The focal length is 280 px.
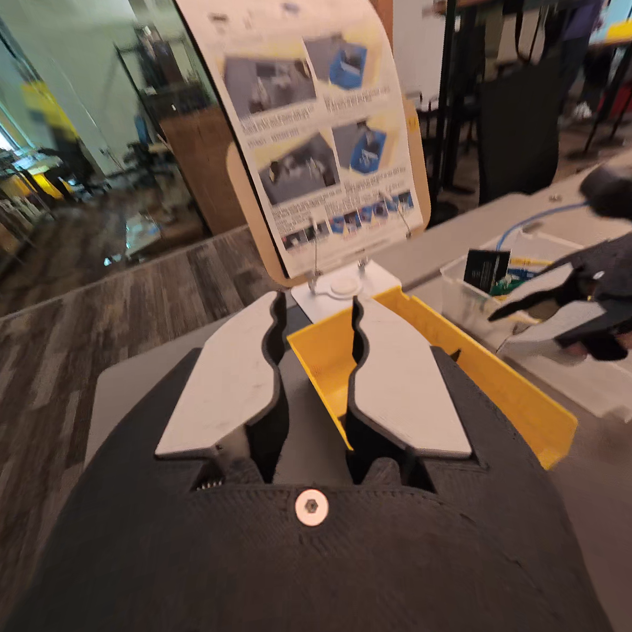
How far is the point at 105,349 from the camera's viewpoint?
1.801m

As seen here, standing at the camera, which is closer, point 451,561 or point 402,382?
point 451,561

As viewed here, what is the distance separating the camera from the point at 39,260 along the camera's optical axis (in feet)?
10.371

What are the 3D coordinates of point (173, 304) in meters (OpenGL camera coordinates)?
(-1.034, 0.083, -2.030)

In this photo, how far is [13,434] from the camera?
144.0cm

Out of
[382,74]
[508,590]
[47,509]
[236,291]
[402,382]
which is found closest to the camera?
[508,590]

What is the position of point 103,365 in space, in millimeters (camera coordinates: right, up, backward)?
(-1281, -294, -1697)

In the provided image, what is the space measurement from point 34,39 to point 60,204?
236.5 centimetres

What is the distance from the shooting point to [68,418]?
144.7 centimetres

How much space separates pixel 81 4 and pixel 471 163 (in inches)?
242.88

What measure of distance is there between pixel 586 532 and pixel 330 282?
1.800 ft

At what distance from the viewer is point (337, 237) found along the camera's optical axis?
47.6 centimetres

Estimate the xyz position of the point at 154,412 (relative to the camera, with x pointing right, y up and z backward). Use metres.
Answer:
(-0.042, -0.025, -0.073)

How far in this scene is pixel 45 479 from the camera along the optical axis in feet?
4.034

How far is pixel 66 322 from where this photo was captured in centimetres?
211.9

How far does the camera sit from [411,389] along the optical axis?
3.04 inches

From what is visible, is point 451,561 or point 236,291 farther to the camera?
point 236,291

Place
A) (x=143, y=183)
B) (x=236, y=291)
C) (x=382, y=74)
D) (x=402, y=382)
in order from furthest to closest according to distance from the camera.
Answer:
(x=143, y=183), (x=236, y=291), (x=382, y=74), (x=402, y=382)

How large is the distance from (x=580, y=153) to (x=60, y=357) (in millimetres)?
4598

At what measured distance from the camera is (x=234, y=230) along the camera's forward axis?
9.116ft

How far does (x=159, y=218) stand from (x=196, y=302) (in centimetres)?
149.4

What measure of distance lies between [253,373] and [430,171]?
3.418 m

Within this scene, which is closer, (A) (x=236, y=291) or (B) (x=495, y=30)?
(A) (x=236, y=291)
